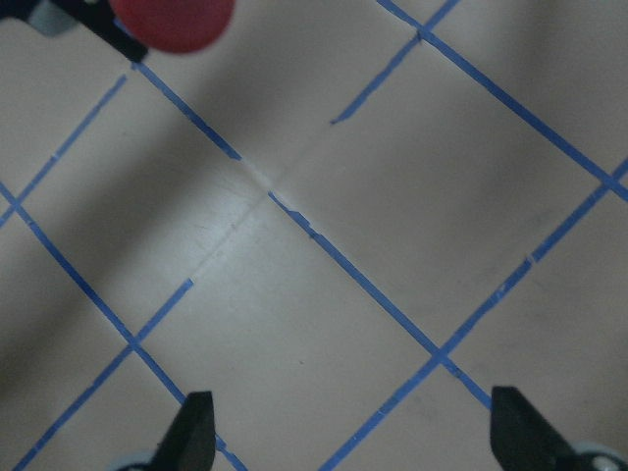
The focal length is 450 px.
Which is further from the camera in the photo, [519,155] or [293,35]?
[293,35]

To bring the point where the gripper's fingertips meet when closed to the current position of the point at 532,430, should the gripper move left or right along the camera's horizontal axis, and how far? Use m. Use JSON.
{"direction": "right", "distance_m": 0.045}

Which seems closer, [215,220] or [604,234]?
[604,234]

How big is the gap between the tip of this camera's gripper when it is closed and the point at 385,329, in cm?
32.0

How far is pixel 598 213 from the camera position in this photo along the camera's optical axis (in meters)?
0.440

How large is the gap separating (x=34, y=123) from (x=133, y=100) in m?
0.143

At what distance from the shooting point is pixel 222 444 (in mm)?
497

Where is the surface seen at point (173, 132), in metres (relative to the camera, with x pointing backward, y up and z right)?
(-0.538, 0.118, -0.174)

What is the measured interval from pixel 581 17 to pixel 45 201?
644mm

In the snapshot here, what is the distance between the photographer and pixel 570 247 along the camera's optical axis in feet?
1.453

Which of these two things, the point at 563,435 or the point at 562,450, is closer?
the point at 562,450

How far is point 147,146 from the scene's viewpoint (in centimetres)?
54.3

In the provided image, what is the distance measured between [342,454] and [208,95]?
42.6 centimetres

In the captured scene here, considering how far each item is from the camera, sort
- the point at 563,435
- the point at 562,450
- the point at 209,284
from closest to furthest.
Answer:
the point at 562,450, the point at 563,435, the point at 209,284

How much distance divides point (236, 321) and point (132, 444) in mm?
190

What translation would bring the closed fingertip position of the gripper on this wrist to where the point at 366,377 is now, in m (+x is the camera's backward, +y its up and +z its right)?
(-0.313, -0.091, 0.038)

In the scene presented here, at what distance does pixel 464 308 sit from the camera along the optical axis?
0.458m

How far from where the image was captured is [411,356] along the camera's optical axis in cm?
46.5

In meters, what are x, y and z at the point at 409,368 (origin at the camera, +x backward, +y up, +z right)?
(-0.464, -0.139, 0.092)

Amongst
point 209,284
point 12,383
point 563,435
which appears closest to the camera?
point 563,435

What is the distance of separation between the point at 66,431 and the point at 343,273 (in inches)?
15.09

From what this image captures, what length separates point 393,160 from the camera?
0.484m

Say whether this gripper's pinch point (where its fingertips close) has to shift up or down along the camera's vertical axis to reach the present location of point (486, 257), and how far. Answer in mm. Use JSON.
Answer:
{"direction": "up", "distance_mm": 35}

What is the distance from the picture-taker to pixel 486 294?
1.493ft

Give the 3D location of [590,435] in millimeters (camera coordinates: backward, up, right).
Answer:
(-426, -192, 256)

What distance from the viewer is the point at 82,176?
21.98 inches

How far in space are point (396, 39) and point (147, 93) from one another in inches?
11.83
